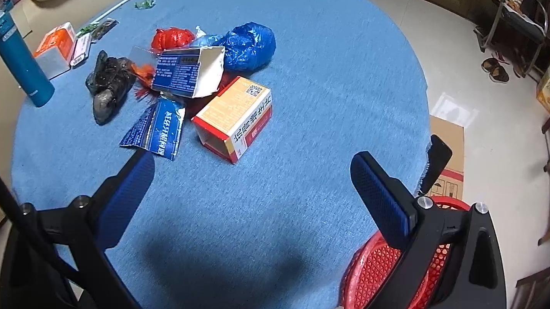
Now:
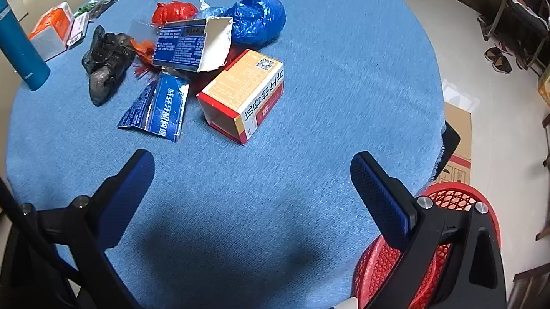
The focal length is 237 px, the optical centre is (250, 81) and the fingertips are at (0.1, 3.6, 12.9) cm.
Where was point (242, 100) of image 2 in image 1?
[231, 124]
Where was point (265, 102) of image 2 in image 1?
[254, 125]
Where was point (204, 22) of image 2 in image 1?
[198, 52]
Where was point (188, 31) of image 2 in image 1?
[184, 60]
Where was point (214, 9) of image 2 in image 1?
[209, 37]
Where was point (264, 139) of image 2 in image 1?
[254, 158]
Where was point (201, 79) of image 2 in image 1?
[196, 103]
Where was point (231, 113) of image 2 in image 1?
[222, 135]
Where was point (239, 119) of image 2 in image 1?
[229, 141]
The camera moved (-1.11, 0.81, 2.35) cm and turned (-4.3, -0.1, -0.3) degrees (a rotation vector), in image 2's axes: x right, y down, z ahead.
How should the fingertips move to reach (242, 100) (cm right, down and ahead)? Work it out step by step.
Match in image 1: (231, 124)
Lens distortion: too large to triangulate
Depth ~ 21.5 cm
Right of the camera = (x - centre x) * depth / focal length = (242 - 250) * 21.5 / 237 = -0.7 cm
Down from the camera = (y - centre y) * depth / focal length = (100 - 81) * 21.5 / 237 = 1.7 cm
Offset = (right, down, depth) - fingertips = (-0.7, 1.7, 21.5) - (0.1, 3.6, 12.9) = (-0.8, -1.9, 8.6) cm
Between the fingers? no
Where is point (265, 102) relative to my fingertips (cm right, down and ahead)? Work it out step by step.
Match in image 1: (254, 125)
Lens distortion: small
Without the rotation = (254, 125) rotated by (4.3, 0.1, 0.3) degrees = (254, 107)
Shift in x = 254 - 265 = -11 px
Pixels from centre = 254 - 250 = 4 px
Depth = (focal length * move right - pixels from centre * move ahead) / shift = (237 * (-1.11) - 4 * 2.35) / (-11) = (-263.07 - 9.4) / (-11) = -272.47 / (-11) = 24.8 cm
Right of the camera = (x - centre x) * depth / focal length = (265 - 250) * 24.8 / 237 = 1.6 cm
Down from the camera = (y - centre y) * depth / focal length = (102 - 81) * 24.8 / 237 = 2.2 cm
Offset = (right, down, depth) - fingertips = (1.6, 2.2, 24.8) - (0.1, 3.6, 12.9) = (1.5, -1.4, 11.9) cm
Between the fingers? no
